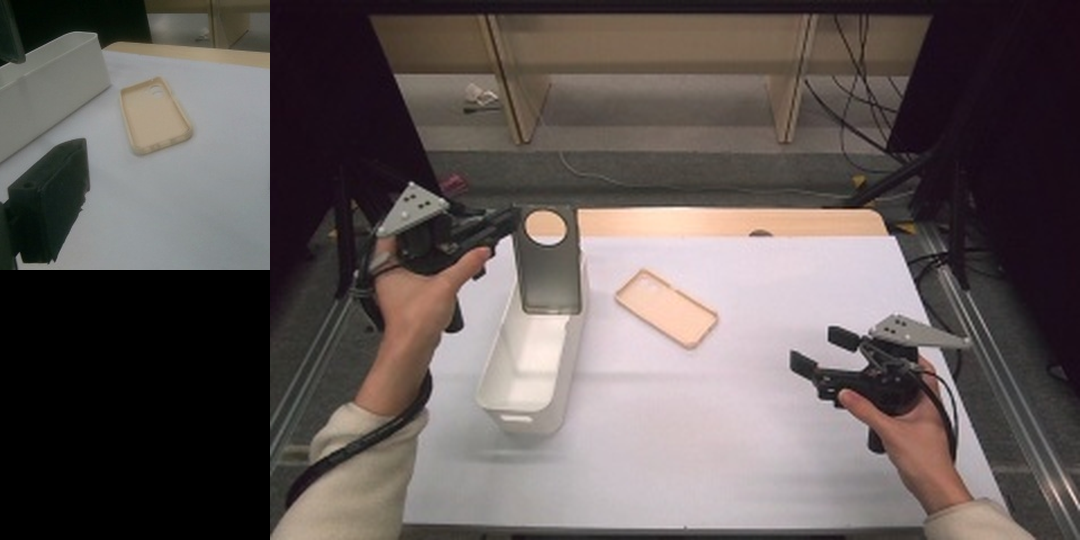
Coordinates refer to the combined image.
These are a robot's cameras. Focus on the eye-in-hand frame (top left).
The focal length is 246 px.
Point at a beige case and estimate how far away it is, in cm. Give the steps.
Pixel: (153, 116)
Endpoints: (125, 124), (178, 106)
Apparent size = sqrt((178 - 125)^2 + (124 - 106)^2) = 56 px
True size: about 8.3 cm
Distance from the camera = focal length * true size / apparent size = 246 * 8.3 / 56 = 36.5 cm
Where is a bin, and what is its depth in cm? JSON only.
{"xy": [16, 101], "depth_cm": 34.1}
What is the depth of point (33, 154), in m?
0.356
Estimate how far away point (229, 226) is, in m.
0.215
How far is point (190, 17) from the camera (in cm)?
272.7
